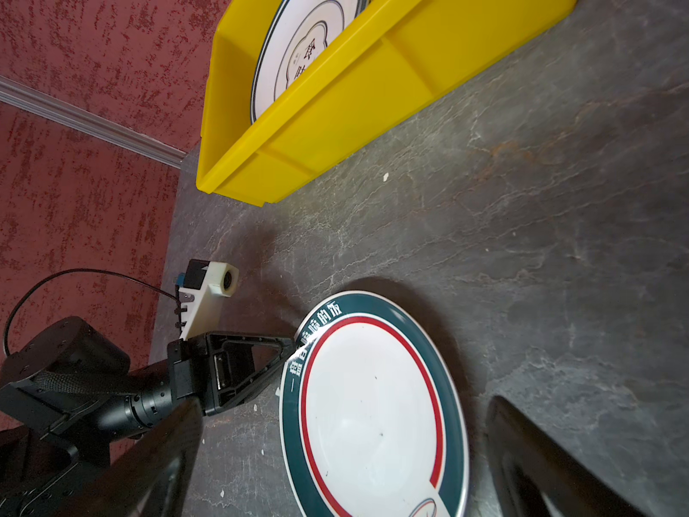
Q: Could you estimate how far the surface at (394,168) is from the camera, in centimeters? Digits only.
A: 26.2
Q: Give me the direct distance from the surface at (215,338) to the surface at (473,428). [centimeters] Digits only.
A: 21.9
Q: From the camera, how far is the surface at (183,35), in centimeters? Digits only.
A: 47.5
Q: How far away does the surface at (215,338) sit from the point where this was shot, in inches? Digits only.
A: 10.5
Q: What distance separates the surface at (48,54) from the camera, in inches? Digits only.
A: 20.0
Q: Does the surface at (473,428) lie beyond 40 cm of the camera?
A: no
